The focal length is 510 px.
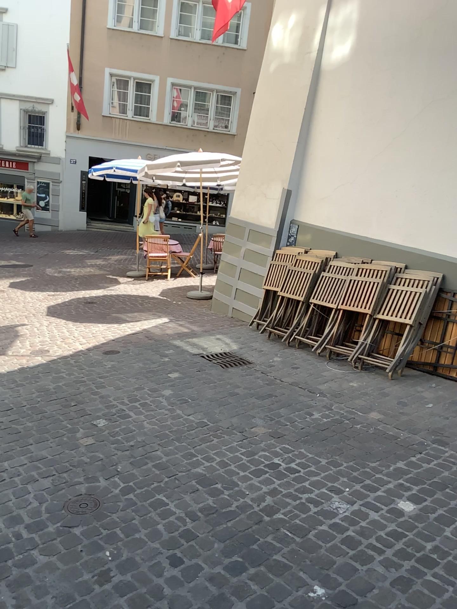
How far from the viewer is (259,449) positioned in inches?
125

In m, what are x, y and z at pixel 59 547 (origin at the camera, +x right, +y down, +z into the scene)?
(-0.76, 1.09, 2.26)

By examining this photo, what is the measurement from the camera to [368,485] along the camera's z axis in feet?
9.07

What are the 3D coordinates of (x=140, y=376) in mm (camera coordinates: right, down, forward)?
(-786, 646, 4477)

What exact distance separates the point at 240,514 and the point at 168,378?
6.77 feet

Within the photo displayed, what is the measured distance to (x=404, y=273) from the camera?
16.2ft

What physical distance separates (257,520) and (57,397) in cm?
213

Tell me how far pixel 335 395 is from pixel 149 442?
1665 mm

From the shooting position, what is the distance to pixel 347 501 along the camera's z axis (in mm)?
2602

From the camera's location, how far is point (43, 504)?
2.57 metres

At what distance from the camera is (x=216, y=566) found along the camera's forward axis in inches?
84.2

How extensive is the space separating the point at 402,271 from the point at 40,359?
360 cm

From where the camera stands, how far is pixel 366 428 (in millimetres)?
3529

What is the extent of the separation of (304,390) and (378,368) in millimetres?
981

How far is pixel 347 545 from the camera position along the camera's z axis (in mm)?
2260

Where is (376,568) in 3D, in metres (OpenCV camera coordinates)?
(0.61, 1.11, 2.12)

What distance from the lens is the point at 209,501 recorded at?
2.60m

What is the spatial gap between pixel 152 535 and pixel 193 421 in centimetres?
127
